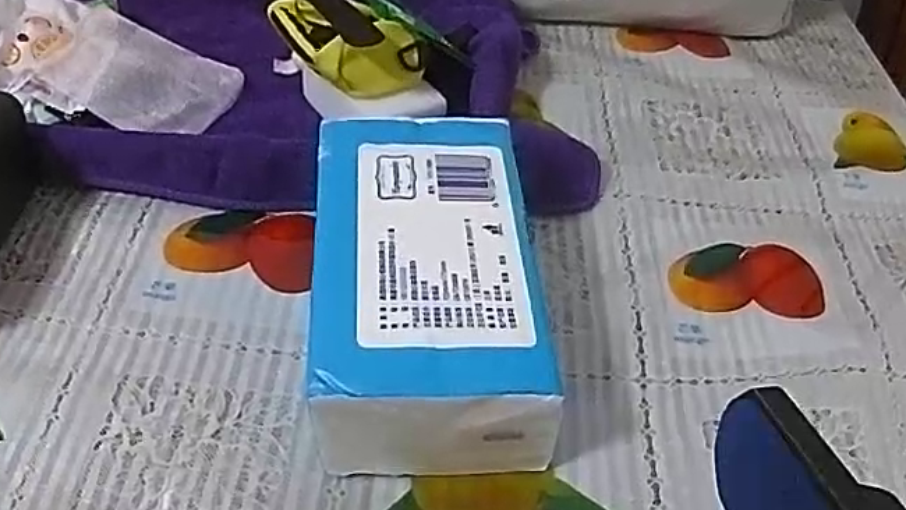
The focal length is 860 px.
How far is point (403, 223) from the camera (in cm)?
34.2
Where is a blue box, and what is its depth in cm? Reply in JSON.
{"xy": [432, 367], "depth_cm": 28.6}
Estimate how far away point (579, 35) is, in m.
0.582
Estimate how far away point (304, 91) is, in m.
0.509
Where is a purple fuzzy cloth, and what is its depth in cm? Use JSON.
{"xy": [254, 159], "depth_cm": 42.4}
